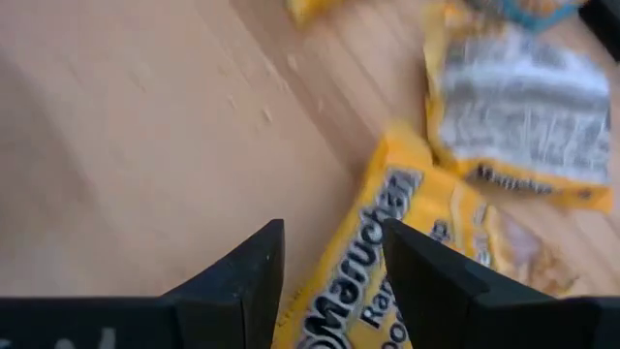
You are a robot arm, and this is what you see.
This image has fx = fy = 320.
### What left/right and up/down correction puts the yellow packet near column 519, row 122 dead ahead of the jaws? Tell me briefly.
0.109 m right and 0.022 m up should do it.

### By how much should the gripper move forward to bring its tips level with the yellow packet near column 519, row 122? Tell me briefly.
Estimated 0.080 m.

